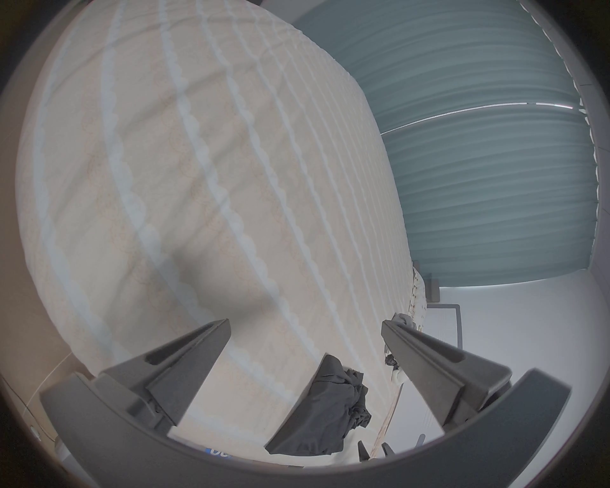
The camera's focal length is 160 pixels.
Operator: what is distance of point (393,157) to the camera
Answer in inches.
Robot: 49.7in
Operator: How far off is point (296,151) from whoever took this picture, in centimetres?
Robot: 24.2cm
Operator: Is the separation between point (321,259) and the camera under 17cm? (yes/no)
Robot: no
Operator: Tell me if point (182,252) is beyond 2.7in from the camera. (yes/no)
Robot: yes
